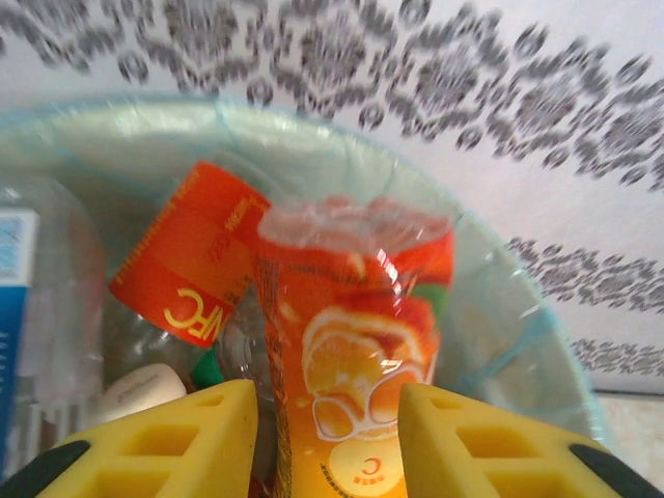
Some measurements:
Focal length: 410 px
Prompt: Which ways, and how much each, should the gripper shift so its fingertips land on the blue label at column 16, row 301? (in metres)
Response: 0.096 m to the left, 0.004 m up and 0.035 m forward in the hand's frame.

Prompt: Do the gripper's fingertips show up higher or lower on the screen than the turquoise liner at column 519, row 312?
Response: The gripper's fingertips are lower in the picture.

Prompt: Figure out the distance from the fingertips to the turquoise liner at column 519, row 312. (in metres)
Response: Estimated at 0.124 m.

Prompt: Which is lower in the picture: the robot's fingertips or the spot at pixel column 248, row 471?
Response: In the picture, the spot at pixel column 248, row 471 appears lower than the robot's fingertips.

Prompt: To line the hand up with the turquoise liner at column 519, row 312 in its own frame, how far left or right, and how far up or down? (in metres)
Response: To center the turquoise liner at column 519, row 312 on the tool axis, the gripper moves 0.086 m to the right and 0.032 m down.

